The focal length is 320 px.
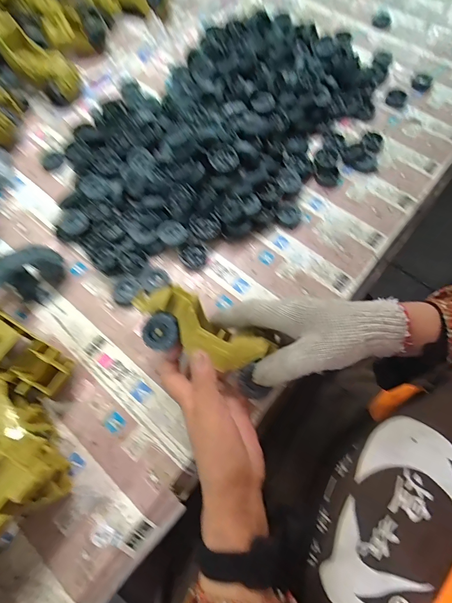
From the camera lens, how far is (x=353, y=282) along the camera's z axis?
0.46m

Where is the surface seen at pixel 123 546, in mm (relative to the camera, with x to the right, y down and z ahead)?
(-108, 256, 335)

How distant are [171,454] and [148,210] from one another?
0.32 m

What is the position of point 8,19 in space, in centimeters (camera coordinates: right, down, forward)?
(-35.4, -45.9, 52.2)

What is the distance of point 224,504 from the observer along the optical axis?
25.7cm

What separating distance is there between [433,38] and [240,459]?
0.81 meters

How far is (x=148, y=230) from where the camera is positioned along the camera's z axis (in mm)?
456

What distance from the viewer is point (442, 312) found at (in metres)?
0.32

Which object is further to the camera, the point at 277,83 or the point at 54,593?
the point at 277,83

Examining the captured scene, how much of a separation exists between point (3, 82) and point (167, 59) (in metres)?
0.30

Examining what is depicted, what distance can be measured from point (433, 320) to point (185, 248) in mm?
314

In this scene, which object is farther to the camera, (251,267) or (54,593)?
(251,267)

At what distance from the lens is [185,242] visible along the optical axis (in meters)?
0.46

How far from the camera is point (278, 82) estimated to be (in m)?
0.52

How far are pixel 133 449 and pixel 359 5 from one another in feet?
3.04

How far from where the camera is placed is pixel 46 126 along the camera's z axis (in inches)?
21.78

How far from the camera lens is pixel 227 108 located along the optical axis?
20.20 inches

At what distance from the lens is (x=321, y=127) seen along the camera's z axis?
0.55 m

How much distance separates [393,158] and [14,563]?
739mm

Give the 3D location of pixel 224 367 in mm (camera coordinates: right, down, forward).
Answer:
(-1, 69, 331)

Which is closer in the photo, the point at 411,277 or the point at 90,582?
the point at 90,582

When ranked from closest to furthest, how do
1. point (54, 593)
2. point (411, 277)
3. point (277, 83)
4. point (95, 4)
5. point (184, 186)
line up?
point (54, 593) < point (184, 186) < point (277, 83) < point (95, 4) < point (411, 277)

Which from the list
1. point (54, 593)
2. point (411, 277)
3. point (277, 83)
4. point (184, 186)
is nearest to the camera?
point (54, 593)
